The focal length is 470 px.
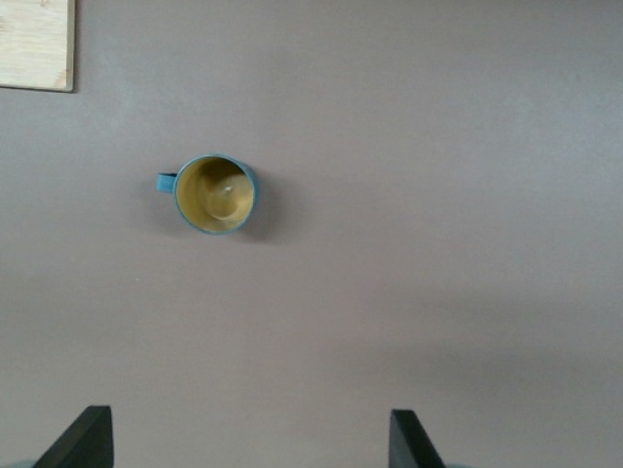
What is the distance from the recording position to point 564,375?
61.2cm

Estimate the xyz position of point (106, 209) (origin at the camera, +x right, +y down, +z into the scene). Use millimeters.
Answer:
(-253, -30, 571)

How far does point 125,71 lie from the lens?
0.549 m

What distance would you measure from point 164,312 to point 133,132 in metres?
0.225

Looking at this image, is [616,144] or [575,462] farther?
[575,462]

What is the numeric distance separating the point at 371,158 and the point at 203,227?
0.708 ft

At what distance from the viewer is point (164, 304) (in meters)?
0.589

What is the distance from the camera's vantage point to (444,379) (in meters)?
0.610

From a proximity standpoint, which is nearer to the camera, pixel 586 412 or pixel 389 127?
pixel 389 127

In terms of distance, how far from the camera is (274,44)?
0.549m

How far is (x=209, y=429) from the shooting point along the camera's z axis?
61.3cm

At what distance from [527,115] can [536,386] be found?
0.340m

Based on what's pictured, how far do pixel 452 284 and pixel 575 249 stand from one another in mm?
154

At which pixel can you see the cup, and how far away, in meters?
(216, 192), 0.569 meters

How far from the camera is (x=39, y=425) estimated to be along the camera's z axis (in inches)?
23.89

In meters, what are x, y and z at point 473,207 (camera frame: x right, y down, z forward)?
(0.194, -0.032, 0.580)

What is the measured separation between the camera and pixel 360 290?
0.591 meters

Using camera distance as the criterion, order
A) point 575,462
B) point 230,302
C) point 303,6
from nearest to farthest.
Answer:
point 303,6, point 230,302, point 575,462
